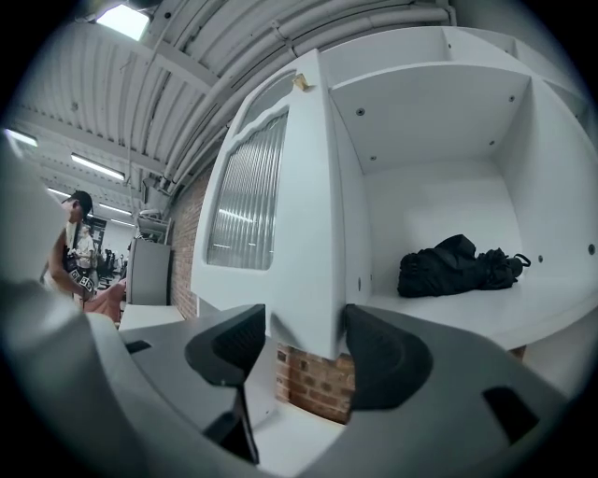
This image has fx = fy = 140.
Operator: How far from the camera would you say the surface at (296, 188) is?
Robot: 11.9 centimeters
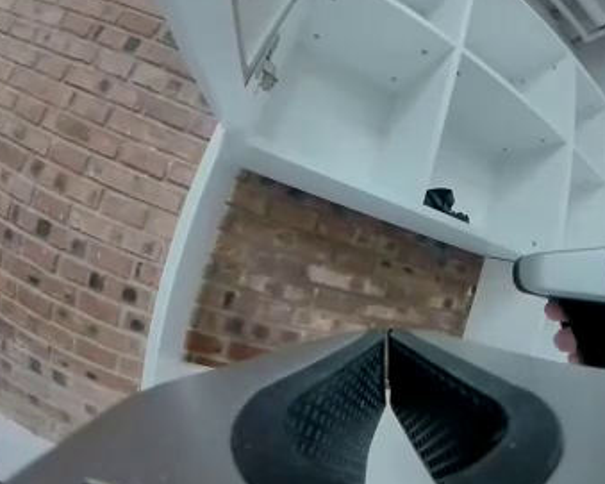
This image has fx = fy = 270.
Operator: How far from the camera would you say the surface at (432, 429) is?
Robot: 8.1 centimeters
